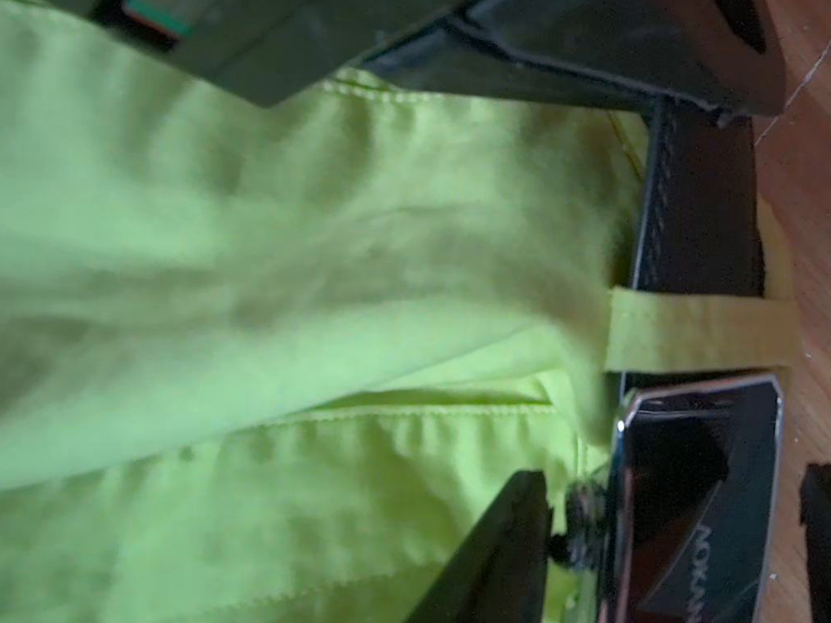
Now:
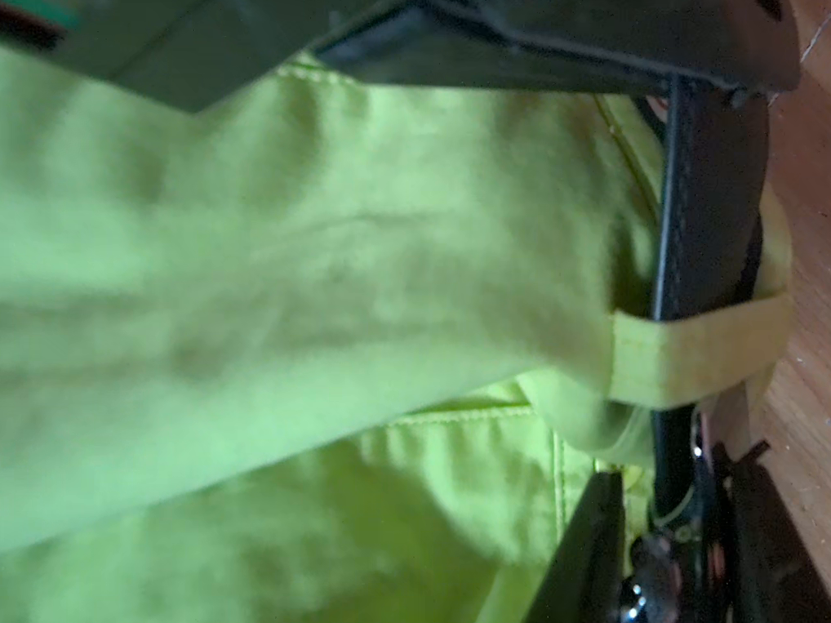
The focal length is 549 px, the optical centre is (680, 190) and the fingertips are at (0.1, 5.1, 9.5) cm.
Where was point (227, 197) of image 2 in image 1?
[291, 193]
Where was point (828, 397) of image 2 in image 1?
out of view
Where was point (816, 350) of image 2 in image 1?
[824, 347]
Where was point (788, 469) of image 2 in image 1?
[796, 462]
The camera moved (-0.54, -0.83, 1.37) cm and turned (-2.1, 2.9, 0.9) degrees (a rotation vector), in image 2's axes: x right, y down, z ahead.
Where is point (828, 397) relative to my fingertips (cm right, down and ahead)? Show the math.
Match in image 1: out of view, so can't triangulate
Depth by eye ~ 22.4 cm
Right of the camera ~ 6.0 cm
Down from the camera ~ 7.9 cm
Offset = (right, down, depth) - fingertips = (6.0, 7.9, 22.4) - (0.1, 5.1, 9.5) = (5.9, 2.8, 12.9) cm
Would closing now pinch that exact spot? no
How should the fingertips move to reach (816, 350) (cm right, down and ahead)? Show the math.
Match in image 1: (824, 347)
Lens distortion: small
With the camera's turn undone = (824, 347) rotated by (2.1, -2.9, -0.9) degrees = (796, 322)
Disparity in y = 322 - 350 = -28 px
Pixels from centre = 322 - 190 = 132 px
Depth = (focal length * move down - pixels from centre * move ahead) / disparity = (549 * (-0.83) - 132 * 1.37) / (-28) = (-455.67 - 180.84) / (-28) = -636.51 / (-28) = 22.7 cm
Right of the camera ~ 5.7 cm
Down from the camera ~ 6.2 cm
Offset = (right, down, depth) - fingertips = (5.7, 6.2, 22.7) - (0.1, 5.1, 9.5) = (5.6, 1.1, 13.2) cm
Would closing now pinch that exact spot? no
